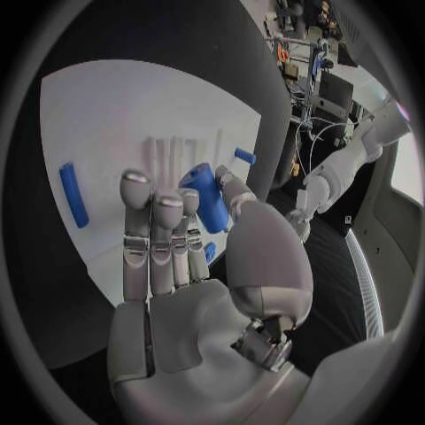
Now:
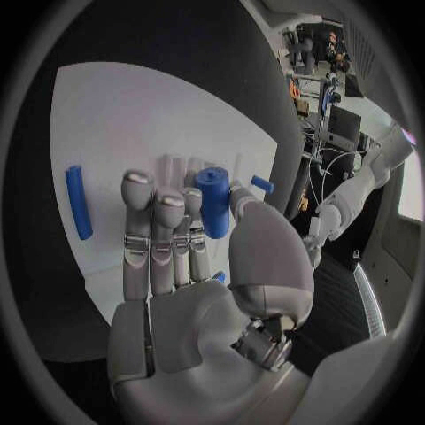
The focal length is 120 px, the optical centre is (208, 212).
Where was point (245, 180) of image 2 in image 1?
[228, 152]
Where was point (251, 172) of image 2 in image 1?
[233, 145]
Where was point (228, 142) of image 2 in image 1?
[209, 118]
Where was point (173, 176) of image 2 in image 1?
[158, 158]
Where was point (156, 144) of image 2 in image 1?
[140, 131]
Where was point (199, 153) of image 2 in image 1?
[181, 133]
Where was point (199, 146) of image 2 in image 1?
[181, 126]
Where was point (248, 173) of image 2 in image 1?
[231, 146]
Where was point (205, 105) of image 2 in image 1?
[185, 87]
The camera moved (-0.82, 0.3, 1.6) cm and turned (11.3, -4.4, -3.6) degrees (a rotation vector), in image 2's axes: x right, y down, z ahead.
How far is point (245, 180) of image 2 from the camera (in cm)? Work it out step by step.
Match in image 1: (228, 152)
Lens distortion: too large to triangulate
Estimated depth ≈ 21.2 cm
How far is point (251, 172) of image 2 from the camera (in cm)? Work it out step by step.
Match in image 1: (233, 145)
Lens distortion: too large to triangulate
Estimated depth ≈ 21.5 cm
